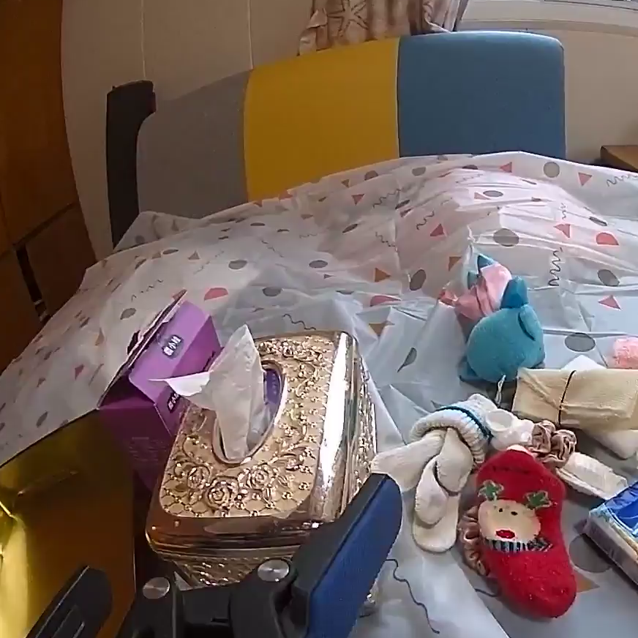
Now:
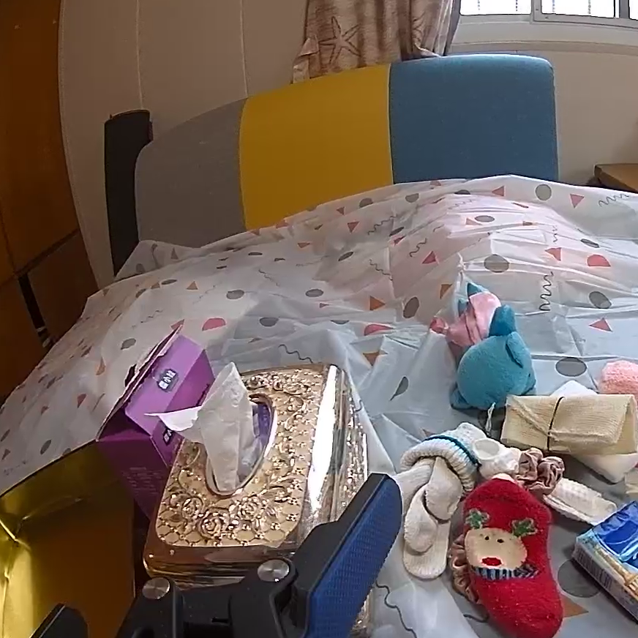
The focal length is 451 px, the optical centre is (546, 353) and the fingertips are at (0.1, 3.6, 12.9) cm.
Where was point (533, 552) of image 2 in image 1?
[547, 526]
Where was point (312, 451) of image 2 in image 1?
[324, 418]
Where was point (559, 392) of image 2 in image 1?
[570, 366]
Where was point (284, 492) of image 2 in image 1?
[296, 460]
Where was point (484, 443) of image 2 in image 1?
[497, 414]
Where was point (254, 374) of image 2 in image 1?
[263, 341]
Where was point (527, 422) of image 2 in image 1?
[539, 395]
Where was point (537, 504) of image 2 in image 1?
[551, 476]
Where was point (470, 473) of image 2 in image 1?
[481, 445]
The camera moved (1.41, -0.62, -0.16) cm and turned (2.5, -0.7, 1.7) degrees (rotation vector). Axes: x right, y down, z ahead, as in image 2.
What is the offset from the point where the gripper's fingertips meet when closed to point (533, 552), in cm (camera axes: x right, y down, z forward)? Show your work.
Same point in image 1: (547, 526)
Lens distortion: significant, but it mostly cancels in the depth
Without the rotation = (547, 526) rotated by (-2.5, 0.7, -1.7) degrees = (558, 549)
Disparity in x = 558 − 533 = 25 px
Pixels from centre = 558 − 546 = 12 px
Depth = (focal length × move right − pixels from centre × move ahead) ÷ disparity = (451 × 1.41 − 12 × (-0.16)) ÷ 25 = (635.91 − (-1.92)) ÷ 25 = 637.83 ÷ 25 = 25.5 cm
Right of the camera ≈ -0.7 cm
Down from the camera ≈ 12.1 cm
From the fingertips = (right, down, depth) − fingertips = (-0.7, 12.1, 25.5) − (0.1, 3.6, 12.9) = (-0.8, 8.5, 12.6) cm
If I closed now, would that point be between the fingertips? no
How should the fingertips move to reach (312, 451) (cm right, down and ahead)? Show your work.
Same point in image 1: (324, 418)
Lens distortion: too large to triangulate
Depth by eye ≈ 22.2 cm
Right of the camera ≈ -13.0 cm
Down from the camera ≈ 5.4 cm
From the fingertips = (right, down, depth) − fingertips = (-13.0, 5.4, 22.2) − (0.1, 3.6, 12.9) = (-13.1, 1.8, 9.3) cm
If I closed now, would that point be between the fingertips? no
